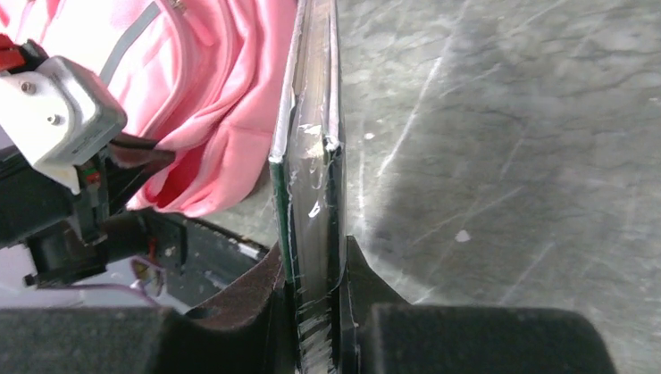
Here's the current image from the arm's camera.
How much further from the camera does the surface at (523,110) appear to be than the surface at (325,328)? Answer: About 0.146 m
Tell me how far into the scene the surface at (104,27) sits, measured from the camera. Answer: About 0.315 m
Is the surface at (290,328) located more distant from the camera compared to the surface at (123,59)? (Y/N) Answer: N
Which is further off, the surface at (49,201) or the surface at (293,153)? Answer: The surface at (49,201)
